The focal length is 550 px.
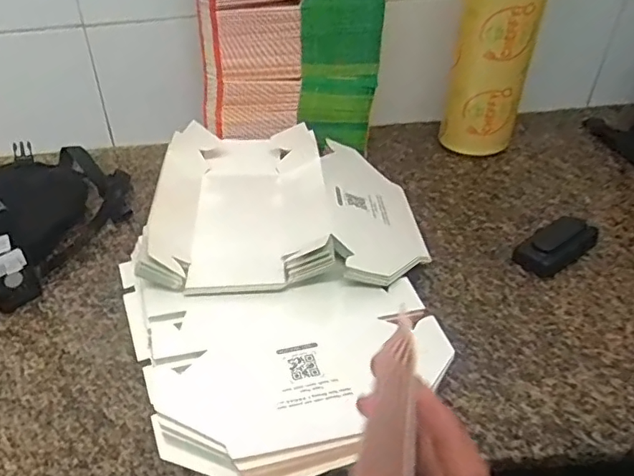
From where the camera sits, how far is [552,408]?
1.760ft

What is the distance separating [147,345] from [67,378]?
0.287 feet

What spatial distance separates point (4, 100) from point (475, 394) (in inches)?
31.81

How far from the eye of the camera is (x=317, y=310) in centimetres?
58.5

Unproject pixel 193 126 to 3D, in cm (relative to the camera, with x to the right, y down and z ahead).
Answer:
(-17.2, -15.3, 74.9)

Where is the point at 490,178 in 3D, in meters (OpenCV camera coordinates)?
(0.253, -0.087, 0.869)

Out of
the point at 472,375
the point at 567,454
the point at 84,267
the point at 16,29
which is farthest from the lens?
the point at 16,29

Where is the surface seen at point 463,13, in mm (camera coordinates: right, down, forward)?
(196, -307, 807)

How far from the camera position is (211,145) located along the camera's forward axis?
76.6 cm

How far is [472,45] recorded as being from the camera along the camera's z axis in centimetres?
82.6

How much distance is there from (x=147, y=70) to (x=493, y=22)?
1.633ft

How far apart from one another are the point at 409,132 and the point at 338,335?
0.52m

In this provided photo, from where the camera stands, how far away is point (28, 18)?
78.4cm

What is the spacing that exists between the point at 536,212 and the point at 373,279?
1.015ft

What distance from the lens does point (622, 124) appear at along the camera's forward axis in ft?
3.31

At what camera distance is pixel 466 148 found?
3.025 feet

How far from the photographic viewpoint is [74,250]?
27.55 inches

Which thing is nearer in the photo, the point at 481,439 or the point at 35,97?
the point at 481,439

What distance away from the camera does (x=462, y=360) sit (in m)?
0.58

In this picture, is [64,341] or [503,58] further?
[503,58]

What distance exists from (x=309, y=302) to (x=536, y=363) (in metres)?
0.23

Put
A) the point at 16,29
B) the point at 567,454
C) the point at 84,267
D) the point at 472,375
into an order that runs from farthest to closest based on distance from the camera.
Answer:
the point at 16,29, the point at 84,267, the point at 472,375, the point at 567,454

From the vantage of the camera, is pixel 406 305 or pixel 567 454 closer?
pixel 567 454
